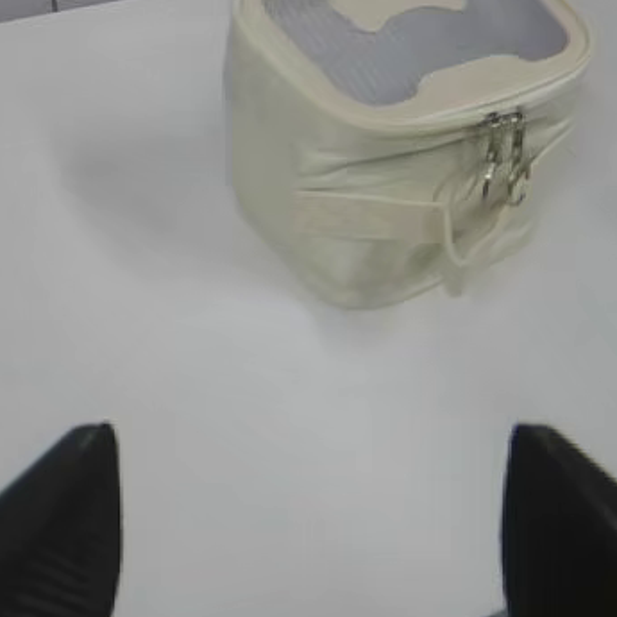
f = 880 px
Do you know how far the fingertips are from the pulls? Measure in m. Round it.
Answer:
0.35 m
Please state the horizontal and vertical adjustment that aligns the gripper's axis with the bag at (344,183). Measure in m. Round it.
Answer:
0.02 m to the right and 0.05 m down
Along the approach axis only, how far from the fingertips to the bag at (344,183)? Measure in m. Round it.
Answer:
0.31 m
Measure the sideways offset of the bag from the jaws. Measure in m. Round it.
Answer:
0.02 m to the right
